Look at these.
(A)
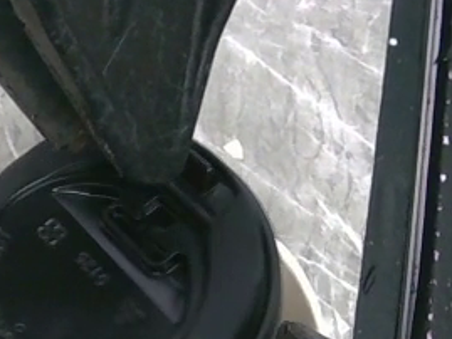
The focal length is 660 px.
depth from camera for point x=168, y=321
15.2 cm
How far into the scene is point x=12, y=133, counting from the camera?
28.6 cm
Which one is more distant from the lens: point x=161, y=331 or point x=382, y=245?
point x=382, y=245
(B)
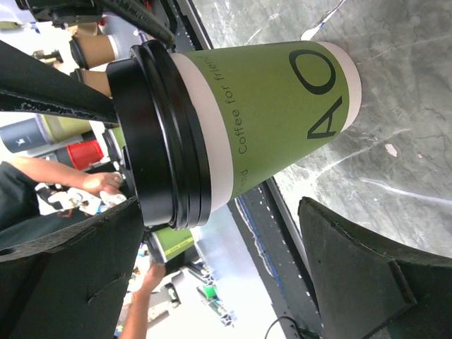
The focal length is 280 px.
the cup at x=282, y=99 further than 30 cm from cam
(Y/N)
N
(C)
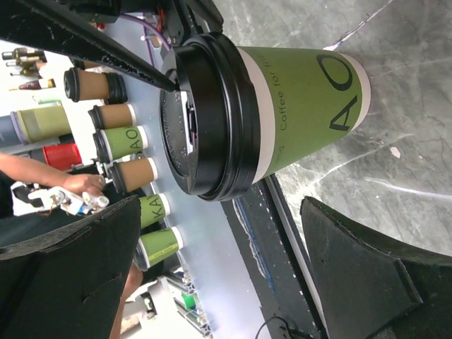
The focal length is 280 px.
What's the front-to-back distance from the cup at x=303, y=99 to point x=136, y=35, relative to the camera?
40.6 cm
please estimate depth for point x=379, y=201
20.4 cm
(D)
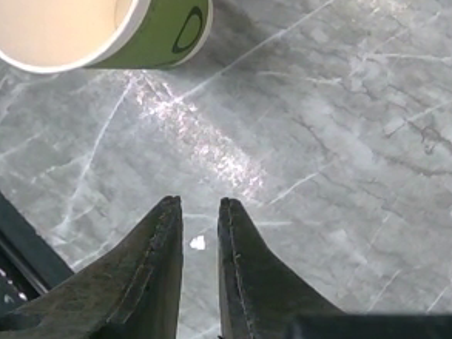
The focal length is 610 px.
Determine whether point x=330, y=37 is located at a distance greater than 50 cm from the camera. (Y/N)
N
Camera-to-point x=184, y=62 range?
34.7 cm
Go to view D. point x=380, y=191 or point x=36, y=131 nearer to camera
point x=380, y=191
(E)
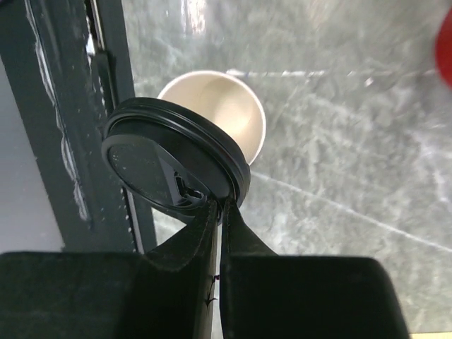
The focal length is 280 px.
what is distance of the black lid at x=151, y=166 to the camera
14.7 cm
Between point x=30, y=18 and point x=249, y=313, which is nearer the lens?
point x=249, y=313
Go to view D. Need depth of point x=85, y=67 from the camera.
25.5 cm
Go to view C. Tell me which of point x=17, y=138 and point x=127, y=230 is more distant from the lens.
point x=17, y=138
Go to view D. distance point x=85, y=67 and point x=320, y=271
16.3 cm
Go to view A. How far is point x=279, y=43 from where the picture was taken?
35.0 cm
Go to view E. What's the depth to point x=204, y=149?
13.3 cm
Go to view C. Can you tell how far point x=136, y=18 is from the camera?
39.4 cm
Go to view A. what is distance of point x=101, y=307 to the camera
15.4 cm
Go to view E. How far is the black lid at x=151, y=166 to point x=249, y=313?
12.6 cm
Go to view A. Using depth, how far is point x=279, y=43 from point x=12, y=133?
14.3 cm
